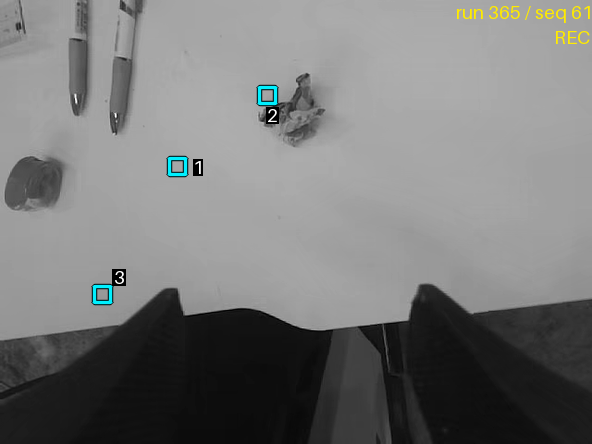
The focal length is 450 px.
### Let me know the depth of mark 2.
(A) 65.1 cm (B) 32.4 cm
B

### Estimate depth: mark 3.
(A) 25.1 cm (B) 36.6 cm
B

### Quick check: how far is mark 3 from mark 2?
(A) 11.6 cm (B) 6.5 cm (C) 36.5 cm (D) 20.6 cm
D

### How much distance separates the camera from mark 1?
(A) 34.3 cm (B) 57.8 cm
A

